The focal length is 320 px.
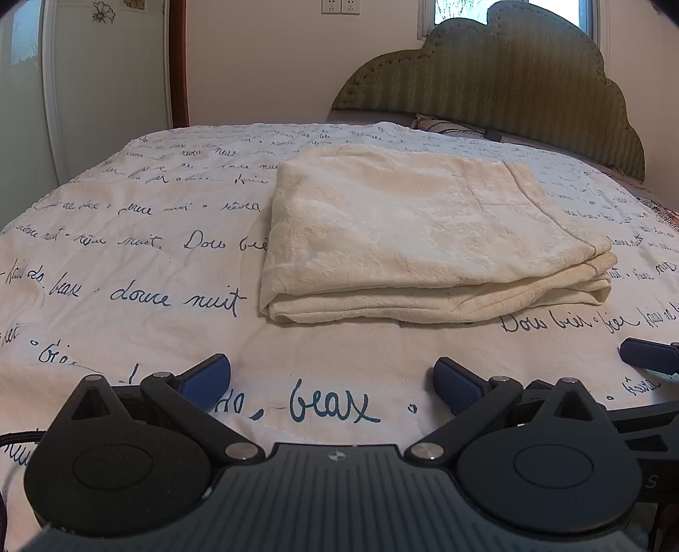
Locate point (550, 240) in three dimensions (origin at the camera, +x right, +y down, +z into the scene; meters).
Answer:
(0.167, -0.035, 0.204)

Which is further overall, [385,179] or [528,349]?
[385,179]

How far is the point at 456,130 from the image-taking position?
105.4 centimetres

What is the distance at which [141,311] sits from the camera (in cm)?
16.6

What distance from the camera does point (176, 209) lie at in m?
0.276

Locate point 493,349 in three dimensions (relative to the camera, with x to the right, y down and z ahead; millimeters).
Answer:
(88, 36, 159)

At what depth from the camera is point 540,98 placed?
1159 millimetres

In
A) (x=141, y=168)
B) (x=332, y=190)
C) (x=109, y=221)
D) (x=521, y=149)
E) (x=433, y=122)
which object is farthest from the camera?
(x=433, y=122)

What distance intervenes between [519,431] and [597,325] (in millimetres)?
182

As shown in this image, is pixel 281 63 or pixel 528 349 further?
pixel 281 63

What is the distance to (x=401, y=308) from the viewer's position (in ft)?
0.541

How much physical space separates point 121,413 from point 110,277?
16.9 centimetres

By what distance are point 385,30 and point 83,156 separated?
4.411ft

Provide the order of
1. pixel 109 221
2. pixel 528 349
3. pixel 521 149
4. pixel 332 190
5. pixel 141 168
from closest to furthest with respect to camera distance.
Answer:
pixel 528 349, pixel 332 190, pixel 109 221, pixel 141 168, pixel 521 149

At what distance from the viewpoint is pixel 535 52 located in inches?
39.72

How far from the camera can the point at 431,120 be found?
4.030ft

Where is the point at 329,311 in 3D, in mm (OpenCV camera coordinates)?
(-4, 13, 164)

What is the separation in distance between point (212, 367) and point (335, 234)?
0.328 feet

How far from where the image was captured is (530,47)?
1.001 meters

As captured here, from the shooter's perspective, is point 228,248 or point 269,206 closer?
point 228,248

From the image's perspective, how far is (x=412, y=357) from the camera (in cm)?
15.3

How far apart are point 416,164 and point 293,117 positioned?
1.298 metres

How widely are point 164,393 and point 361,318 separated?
0.114 meters
